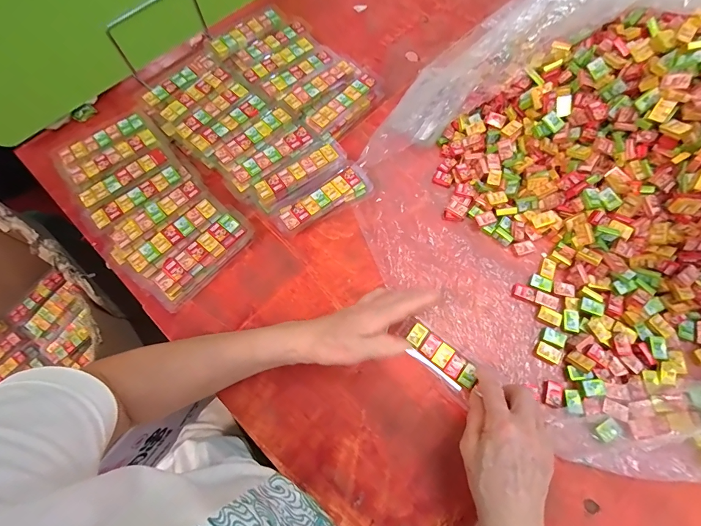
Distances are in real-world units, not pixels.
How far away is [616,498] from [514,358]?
0.159 meters

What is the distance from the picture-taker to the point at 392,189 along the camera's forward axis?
0.496 meters

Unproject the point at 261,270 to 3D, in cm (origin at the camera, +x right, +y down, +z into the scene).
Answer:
(-11.7, 0.9, 46.2)

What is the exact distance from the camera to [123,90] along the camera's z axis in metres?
0.595

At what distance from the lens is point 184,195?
470 millimetres

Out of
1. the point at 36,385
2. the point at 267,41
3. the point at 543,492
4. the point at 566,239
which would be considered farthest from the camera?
the point at 267,41

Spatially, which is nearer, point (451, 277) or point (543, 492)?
point (543, 492)

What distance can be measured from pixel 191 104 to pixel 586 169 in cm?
55.8

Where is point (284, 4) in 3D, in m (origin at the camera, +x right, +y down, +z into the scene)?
(-0.120, -0.470, 0.645)

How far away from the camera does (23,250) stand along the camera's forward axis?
714mm

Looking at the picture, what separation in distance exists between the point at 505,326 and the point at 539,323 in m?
0.042

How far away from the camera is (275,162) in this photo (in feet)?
1.609

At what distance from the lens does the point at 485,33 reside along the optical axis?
468 mm

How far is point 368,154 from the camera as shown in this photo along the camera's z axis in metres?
0.496

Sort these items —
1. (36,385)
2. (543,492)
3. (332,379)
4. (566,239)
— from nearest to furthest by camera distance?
(36,385)
(543,492)
(332,379)
(566,239)

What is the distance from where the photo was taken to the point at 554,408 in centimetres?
38.8

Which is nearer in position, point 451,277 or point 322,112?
point 451,277

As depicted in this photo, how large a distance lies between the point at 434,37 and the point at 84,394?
704mm

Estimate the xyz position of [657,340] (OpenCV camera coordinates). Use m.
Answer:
(0.351, 0.089, 0.405)

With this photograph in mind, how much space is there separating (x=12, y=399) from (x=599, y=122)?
0.629 m

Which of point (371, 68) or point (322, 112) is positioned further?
point (371, 68)

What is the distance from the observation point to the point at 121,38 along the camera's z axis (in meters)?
0.536

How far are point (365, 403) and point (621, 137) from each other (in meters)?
0.452
